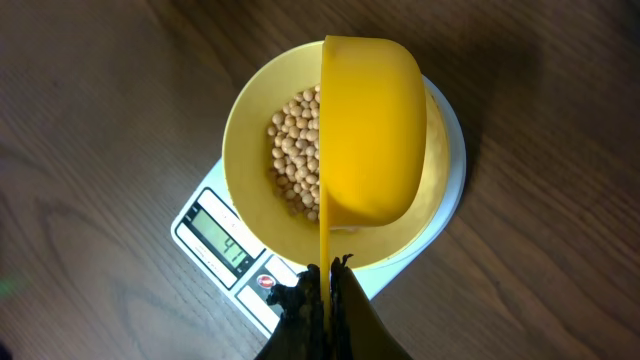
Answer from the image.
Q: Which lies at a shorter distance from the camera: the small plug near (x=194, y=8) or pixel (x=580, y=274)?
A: I don't see a small plug.
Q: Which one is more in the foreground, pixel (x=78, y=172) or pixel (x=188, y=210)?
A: Going with pixel (x=188, y=210).
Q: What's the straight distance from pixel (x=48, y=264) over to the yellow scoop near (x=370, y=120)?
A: Around 37.0 cm.
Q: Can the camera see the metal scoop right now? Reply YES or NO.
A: NO
